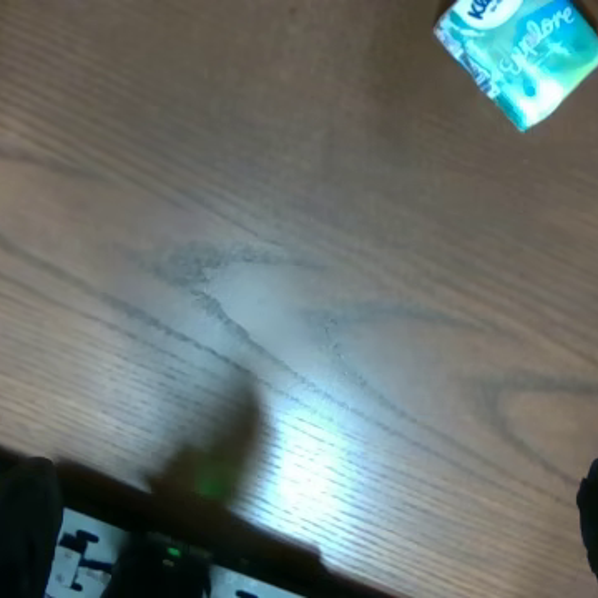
find the forward offset of the teal packet at x=527, y=47 from the fingertips along the gripper's axis
Use centimetres. Answer in JSON. -> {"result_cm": 22.7}
Would you say the teal packet at x=527, y=47 is left or right of the gripper? Answer in JSON. -> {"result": "right"}
Before grasping, in my camera's picture, do I need to go up or down to point straight at the teal packet at x=527, y=47? Answer in JSON. -> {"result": "up"}
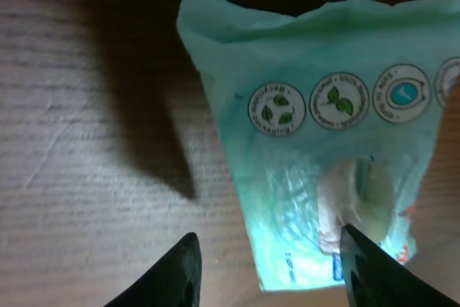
find the forward offset of the teal packet at x=329, y=80 from the fingertips along the gripper's axis
Use centimetres. Answer in JSON. -> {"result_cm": 1.8}
Would you say the teal packet at x=329, y=80 is left or right of the gripper? Answer in JSON. -> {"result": "right"}
Before grasping, in my camera's picture, do I need to go up or down to point straight at the teal packet at x=329, y=80? Answer in JSON. -> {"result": "up"}
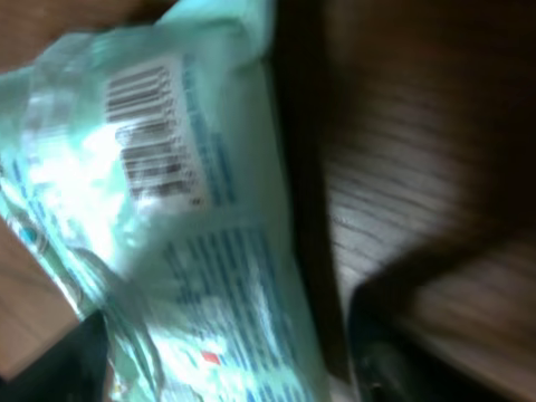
Would you say the green packet at x=124, y=130 is left or right of the gripper? Answer in JSON. -> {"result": "left"}
Before grasping, in my camera's picture, do I need to go up or down to point straight at the green packet at x=124, y=130? Answer in JSON. -> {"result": "up"}
